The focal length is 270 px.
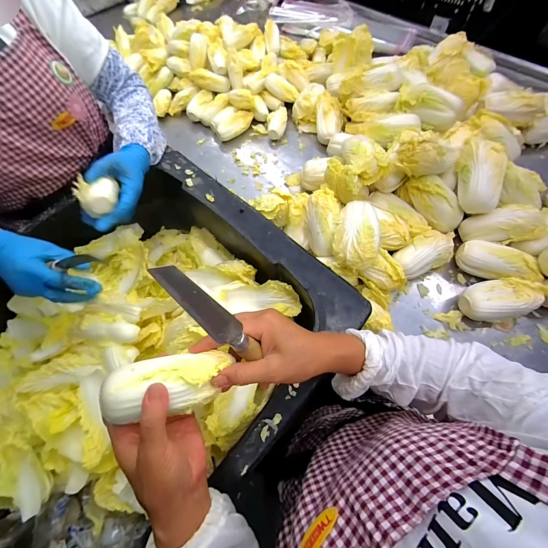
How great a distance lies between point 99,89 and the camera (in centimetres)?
52.1

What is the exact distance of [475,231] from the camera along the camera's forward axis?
565 mm

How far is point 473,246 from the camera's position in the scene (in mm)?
535

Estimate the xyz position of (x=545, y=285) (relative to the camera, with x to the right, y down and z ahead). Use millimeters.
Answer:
(491, 19, 486)

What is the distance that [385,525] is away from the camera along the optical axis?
0.655ft

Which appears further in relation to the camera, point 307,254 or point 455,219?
point 455,219

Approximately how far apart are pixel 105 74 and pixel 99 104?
6.0 cm

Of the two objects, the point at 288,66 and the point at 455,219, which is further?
the point at 288,66

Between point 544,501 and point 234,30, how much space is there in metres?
1.116

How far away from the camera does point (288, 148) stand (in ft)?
2.488

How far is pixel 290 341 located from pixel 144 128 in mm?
491

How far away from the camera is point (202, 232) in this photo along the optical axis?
600mm

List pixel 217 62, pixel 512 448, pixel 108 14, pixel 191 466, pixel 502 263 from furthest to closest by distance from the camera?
pixel 108 14 → pixel 217 62 → pixel 502 263 → pixel 191 466 → pixel 512 448

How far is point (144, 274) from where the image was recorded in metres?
0.562

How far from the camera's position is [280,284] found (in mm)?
465

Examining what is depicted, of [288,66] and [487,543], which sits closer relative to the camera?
[487,543]

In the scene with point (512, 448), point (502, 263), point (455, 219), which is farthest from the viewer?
point (455, 219)

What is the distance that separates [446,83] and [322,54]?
403 millimetres

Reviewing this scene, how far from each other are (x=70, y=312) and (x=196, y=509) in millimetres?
462

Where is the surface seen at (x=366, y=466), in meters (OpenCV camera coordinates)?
(0.084, 0.174, 0.255)

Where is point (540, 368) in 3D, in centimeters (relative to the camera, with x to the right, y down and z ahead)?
(49.6, 17.5, 50.8)

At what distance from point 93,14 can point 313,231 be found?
136.6 cm

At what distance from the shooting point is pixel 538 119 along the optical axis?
0.588m
